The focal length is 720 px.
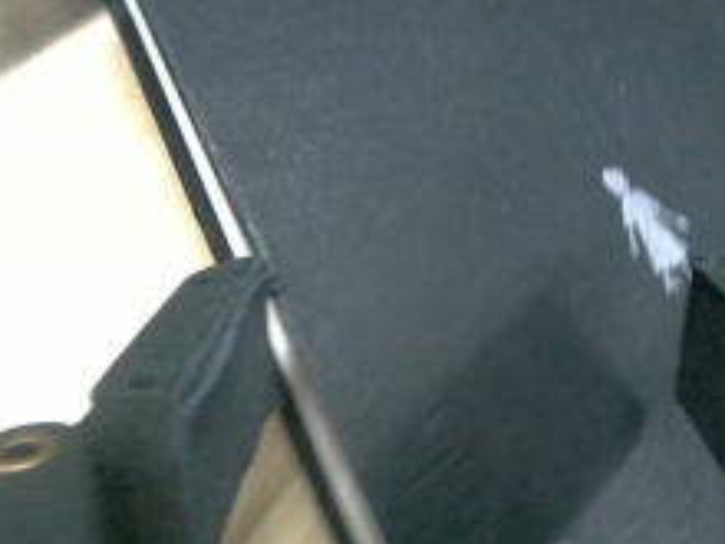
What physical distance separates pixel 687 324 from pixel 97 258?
10.4cm

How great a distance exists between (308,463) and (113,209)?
0.062m

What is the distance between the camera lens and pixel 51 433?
2.64 inches

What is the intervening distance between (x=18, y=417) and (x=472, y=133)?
89mm

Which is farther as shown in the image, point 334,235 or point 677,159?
point 677,159

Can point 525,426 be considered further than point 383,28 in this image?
No

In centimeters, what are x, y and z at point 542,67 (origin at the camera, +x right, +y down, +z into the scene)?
(3.1, -3.5, 12.0)

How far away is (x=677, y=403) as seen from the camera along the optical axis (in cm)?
9.3

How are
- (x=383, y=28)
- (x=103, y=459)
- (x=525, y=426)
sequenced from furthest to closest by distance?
(x=383, y=28)
(x=525, y=426)
(x=103, y=459)

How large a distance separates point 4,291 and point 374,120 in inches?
2.97

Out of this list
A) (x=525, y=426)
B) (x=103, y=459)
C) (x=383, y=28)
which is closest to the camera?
(x=103, y=459)

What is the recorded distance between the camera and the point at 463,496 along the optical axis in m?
0.084

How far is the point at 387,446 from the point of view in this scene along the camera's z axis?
8.5 centimetres

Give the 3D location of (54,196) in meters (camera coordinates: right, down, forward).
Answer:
(-0.058, -0.015, 0.140)

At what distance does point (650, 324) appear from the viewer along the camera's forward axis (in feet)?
0.320

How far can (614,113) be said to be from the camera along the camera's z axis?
11.9 centimetres

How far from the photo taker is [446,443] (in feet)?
0.283

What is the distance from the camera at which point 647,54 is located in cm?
13.1

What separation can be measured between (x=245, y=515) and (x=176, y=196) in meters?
0.063

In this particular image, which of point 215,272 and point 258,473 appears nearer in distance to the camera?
point 215,272

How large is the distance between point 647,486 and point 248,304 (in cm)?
5.4

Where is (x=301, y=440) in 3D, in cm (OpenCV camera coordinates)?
(-1.0, 2.9, 12.7)

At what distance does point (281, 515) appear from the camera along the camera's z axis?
5.03 inches
